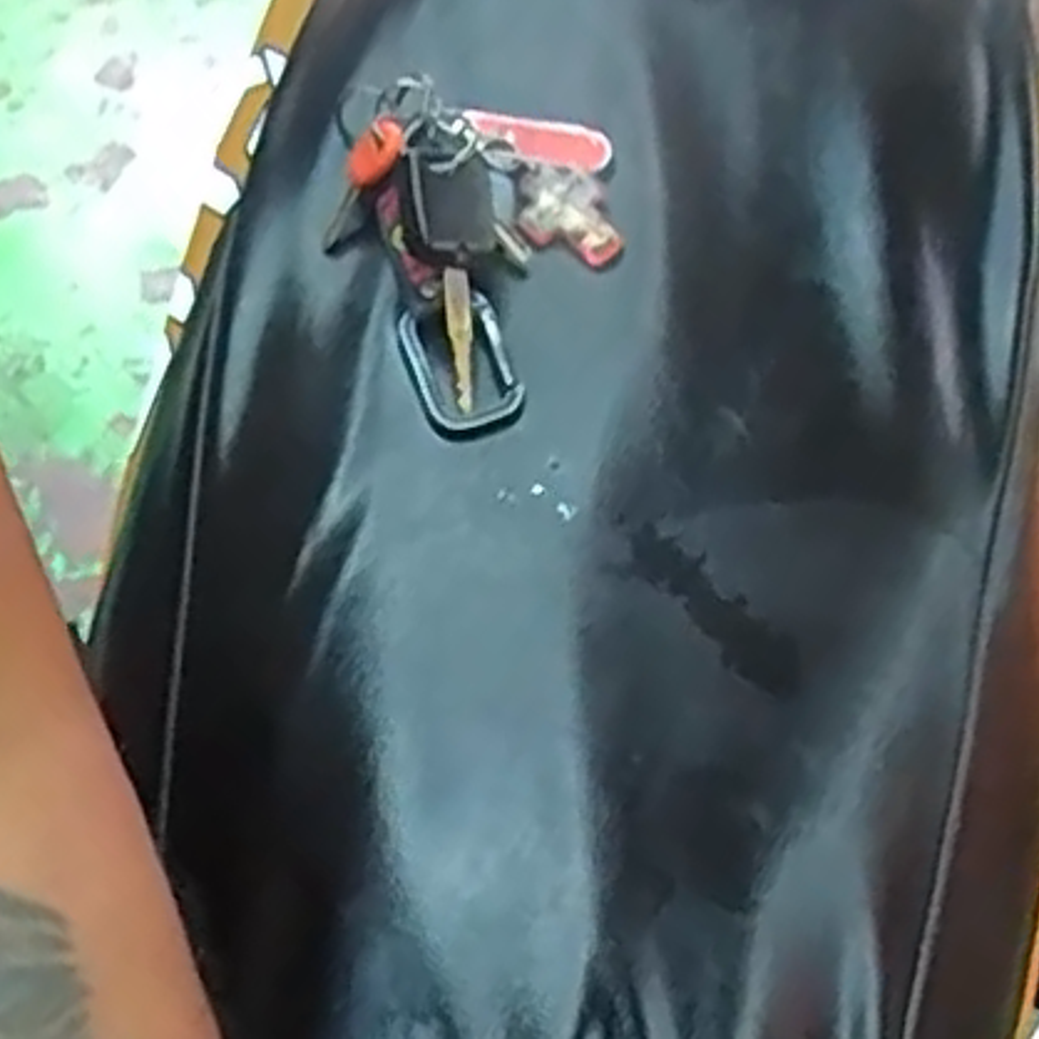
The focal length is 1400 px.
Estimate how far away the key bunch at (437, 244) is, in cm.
48.7
